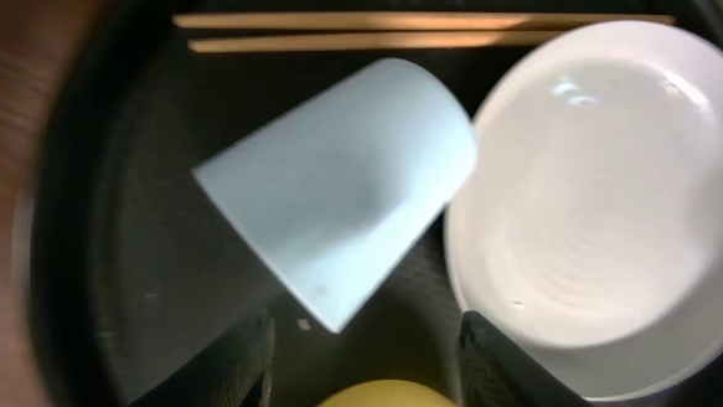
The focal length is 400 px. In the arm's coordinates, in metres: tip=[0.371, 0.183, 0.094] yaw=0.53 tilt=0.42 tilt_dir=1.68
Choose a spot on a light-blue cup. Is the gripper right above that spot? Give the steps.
Light-blue cup: pixel (331, 187)
Spot straight below the gripper: (344, 289)
Error right in the picture ≈ -0.005 m
Error up in the picture ≈ 0.032 m
Picture right, in the arm's axes = (cos(yaw), sin(yaw)) = (cos(0.53), sin(0.53)) = (0.863, 0.506)
Picture up, in the arm's axes = (-sin(yaw), cos(yaw)) = (-0.506, 0.863)
Move = error right * picture right + error up * picture up = -0.005 * (0.863, 0.506) + 0.032 * (-0.506, 0.863) = (-0.021, 0.025) m
New position = tip + move = (0.371, 0.183) + (-0.021, 0.025) = (0.350, 0.208) m
Length of the move = sqrt((-0.021)^2 + 0.025^2) = 0.033 m
Lined up (within 0.02 m)? 0.033 >= 0.02, so no
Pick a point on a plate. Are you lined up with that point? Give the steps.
Plate: pixel (604, 241)
Spot straight below the gripper: (344, 289)
Error right in the picture ≈ 0.150 m
Error up in the picture ≈ -0.002 m
Picture right, in the arm's axes = (cos(yaw), sin(yaw)) = (cos(0.53), sin(0.53)) = (0.863, 0.506)
Picture up, in the arm's axes = (-sin(yaw), cos(yaw)) = (-0.506, 0.863)
Move = error right * picture right + error up * picture up = 0.150 * (0.863, 0.506) + (-0.002) * (-0.506, 0.863) = (0.130, 0.074) m
New position = tip + move = (0.371, 0.183) + (0.130, 0.074) = (0.501, 0.257) m
Length of the move = sqrt(0.130^2 + 0.074^2) = 0.150 m
Lined up (within 0.02 m)? 0.150 >= 0.02, so no
